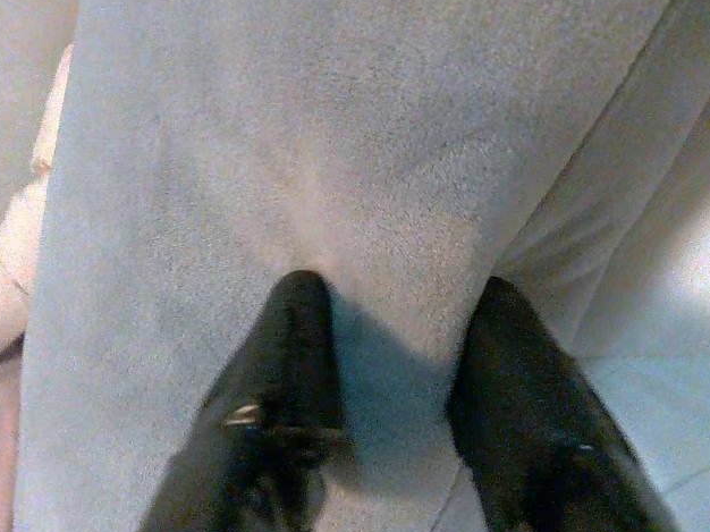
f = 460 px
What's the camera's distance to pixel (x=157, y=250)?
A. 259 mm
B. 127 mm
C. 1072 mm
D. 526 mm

B. 127 mm

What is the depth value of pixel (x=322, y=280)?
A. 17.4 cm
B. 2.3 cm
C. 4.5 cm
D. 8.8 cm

D. 8.8 cm

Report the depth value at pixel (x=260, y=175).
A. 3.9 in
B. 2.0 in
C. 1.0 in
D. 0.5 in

A. 3.9 in

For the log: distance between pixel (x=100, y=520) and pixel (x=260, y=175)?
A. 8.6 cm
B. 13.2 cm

B. 13.2 cm

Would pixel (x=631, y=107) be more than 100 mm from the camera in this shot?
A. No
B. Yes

A. No

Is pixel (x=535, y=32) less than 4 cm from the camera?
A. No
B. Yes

A. No

